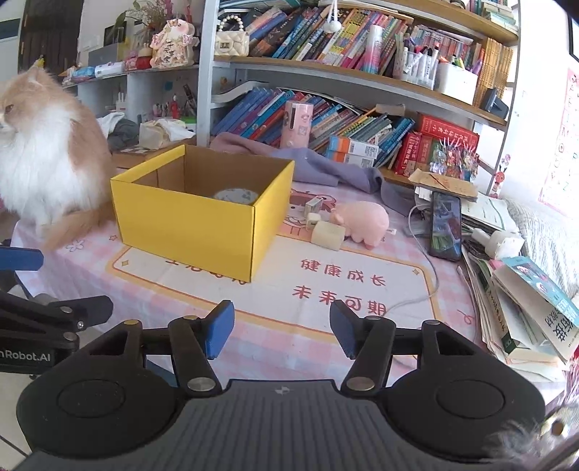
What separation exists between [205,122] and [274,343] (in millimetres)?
754

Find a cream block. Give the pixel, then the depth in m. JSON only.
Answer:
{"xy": [327, 235], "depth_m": 0.462}

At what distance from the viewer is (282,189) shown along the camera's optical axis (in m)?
0.440

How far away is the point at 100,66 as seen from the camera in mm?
830

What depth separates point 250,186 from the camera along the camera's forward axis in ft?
1.721

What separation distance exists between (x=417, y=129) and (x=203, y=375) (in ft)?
2.963

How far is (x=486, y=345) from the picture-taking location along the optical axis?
0.974ft

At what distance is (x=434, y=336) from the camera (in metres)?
0.077

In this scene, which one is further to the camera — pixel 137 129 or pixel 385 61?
pixel 137 129

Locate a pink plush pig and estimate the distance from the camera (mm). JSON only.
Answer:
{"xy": [362, 220], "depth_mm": 464}

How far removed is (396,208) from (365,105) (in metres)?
0.428

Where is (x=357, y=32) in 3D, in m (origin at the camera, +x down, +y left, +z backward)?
(-0.619, -0.225, -0.601)

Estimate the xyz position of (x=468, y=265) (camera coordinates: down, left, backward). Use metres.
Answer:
(0.048, -0.372, -0.443)

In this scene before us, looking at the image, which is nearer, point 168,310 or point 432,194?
point 168,310

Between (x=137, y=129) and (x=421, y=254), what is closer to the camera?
(x=421, y=254)

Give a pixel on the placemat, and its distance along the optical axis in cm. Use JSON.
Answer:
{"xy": [339, 286], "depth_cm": 39.2}

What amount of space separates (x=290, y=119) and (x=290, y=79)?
0.952 feet

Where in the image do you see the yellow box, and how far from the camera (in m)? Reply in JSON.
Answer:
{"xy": [187, 224], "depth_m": 0.345}

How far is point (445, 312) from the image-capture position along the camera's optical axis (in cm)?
35.8

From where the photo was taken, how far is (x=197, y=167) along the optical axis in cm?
53.5

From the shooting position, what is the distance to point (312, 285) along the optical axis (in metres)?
0.387
